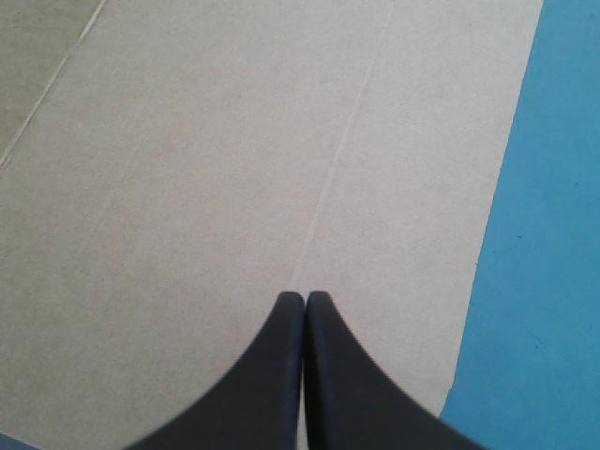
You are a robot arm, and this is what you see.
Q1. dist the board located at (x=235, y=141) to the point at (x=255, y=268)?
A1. 8.2 centimeters

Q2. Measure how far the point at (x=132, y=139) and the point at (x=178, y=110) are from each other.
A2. 3.4 centimeters

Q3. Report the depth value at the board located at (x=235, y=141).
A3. 29.2 centimeters

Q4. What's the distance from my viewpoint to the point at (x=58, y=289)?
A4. 26.0 centimeters

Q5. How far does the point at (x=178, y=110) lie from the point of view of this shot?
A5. 29.6 centimeters

